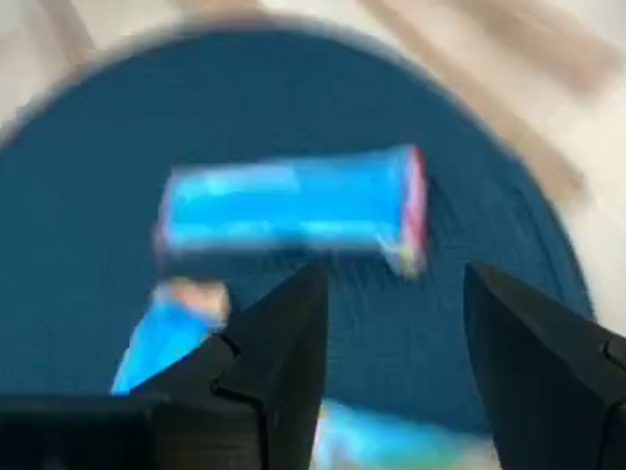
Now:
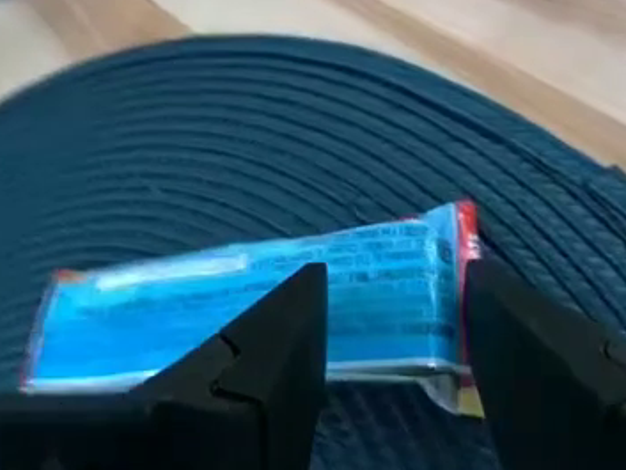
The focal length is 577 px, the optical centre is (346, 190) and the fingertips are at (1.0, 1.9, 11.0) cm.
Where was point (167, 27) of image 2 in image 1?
[251, 3]
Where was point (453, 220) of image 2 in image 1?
[406, 156]
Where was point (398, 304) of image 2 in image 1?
[371, 204]
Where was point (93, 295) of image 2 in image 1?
[204, 187]
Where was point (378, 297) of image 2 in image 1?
[360, 202]
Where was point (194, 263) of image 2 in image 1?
[263, 171]
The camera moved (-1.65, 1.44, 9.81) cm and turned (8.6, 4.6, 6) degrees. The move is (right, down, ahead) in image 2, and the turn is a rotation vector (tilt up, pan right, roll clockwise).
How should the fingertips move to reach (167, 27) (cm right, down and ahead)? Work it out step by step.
Match in image 1: (251, 3)
Lens distortion: small
With the camera's turn undone = (251, 3) rotated by (-8.6, -4.6, -6) degrees = (193, 105)
Shift in y = 105 - 27 = 78 px
Pixels from centre = 105 - 190 = -85 px
Depth = (focal length × move down - pixels from centre × move ahead) / shift = (577 × 1.44 - (-85) × 9.81) / 78 = (830.88 - (-833.85)) / 78 = 1664.73 / 78 = 21.3 cm
Right of the camera = (x - centre x) × depth / focal length = (167 - 346) × 21.3 / 577 = -6.6 cm
Down from the camera = (y - centre y) × depth / focal length = (27 - 190) × 21.3 / 577 = -6.0 cm
Offset = (right, down, depth) - fingertips = (-6.6, -6.0, 21.3) - (1.0, 1.9, 11.0) = (-7.6, -7.9, 10.3) cm
Would closing now pinch that exact spot? no
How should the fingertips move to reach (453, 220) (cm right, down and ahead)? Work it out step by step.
Match in image 1: (406, 156)
Lens distortion: small
With the camera's turn undone = (406, 156) rotated by (-8.6, -4.6, -6) degrees = (360, 239)
Shift in x = 360 - 453 = -93 px
Pixels from centre = 360 - 346 = 14 px
Depth = (focal length × move right - pixels from centre × move ahead) / shift = (577 × (-1.65) - 14 × 9.81) / (-93) = (-952.05 - 137.34) / (-93) = -1089.39 / (-93) = 11.7 cm
Right of the camera = (x - centre x) × depth / focal length = (453 - 346) × 11.7 / 577 = 2.2 cm
Down from the camera = (y - centre y) × depth / focal length = (220 - 190) × 11.7 / 577 = 0.6 cm
Offset = (right, down, depth) - fingertips = (2.2, 0.6, 11.7) - (1.0, 1.9, 11.0) = (1.2, -1.3, 0.7) cm
Would closing now pinch that exact spot? maybe
